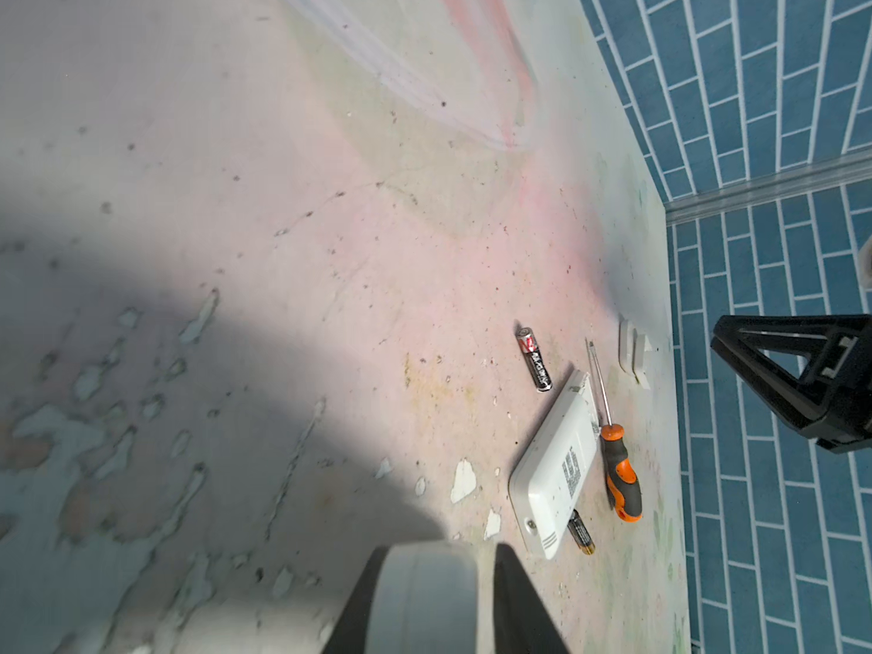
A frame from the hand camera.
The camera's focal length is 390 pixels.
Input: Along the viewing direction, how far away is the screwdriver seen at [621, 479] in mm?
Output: The distance between the lens and the screwdriver seen at [621, 479] is 344 mm.
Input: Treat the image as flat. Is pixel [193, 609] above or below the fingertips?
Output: In the image, pixel [193, 609] is below the fingertips.
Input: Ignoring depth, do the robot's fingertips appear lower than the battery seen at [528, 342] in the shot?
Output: Yes.
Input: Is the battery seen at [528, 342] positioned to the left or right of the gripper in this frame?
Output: In this image, the battery seen at [528, 342] sits on the gripper's right.
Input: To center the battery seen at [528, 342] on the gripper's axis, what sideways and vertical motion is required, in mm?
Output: To line the gripper up with the battery seen at [528, 342] in its own frame, it should move 57 mm to the right and 27 mm down.
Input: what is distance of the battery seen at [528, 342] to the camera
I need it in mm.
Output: Looking through the camera, the battery seen at [528, 342] is about 245 mm away.
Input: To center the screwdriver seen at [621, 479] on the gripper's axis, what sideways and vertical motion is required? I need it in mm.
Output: The alignment correction needed for the screwdriver seen at [621, 479] in the gripper's frame is 162 mm to the right and 172 mm down.
